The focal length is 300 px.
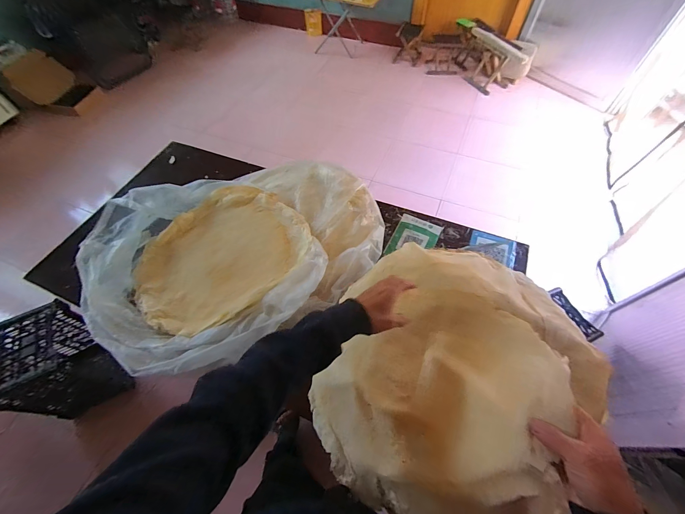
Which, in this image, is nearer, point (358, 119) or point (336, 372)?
point (336, 372)

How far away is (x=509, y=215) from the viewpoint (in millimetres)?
2056

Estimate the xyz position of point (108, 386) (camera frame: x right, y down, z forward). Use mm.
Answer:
(-1059, 585, 1375)

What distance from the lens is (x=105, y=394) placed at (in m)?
1.374

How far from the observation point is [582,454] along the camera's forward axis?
0.327 m

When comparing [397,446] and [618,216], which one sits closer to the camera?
[397,446]

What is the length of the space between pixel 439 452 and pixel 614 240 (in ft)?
6.358

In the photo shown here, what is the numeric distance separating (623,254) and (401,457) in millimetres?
1900

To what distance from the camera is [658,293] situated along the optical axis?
4.071ft

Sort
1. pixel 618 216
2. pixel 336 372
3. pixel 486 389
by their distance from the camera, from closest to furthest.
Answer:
pixel 486 389, pixel 336 372, pixel 618 216

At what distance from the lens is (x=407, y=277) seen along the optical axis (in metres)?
0.655

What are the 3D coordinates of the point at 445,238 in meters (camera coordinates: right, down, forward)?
(0.323, -0.057, 0.957)

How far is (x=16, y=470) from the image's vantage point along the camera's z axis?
1266mm

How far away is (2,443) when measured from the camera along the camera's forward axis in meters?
1.304

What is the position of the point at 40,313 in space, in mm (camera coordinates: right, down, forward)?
(-1155, 214, 1163)

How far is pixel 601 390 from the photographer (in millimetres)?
536

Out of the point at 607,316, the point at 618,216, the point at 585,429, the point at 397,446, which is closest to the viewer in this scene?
the point at 585,429

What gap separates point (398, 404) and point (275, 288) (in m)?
0.362

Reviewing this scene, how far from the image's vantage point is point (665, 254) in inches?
58.62

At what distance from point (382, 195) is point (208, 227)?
1551 millimetres

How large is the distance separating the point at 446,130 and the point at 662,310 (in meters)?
1.780

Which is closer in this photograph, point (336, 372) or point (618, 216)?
point (336, 372)

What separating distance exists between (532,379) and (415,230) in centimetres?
61.4
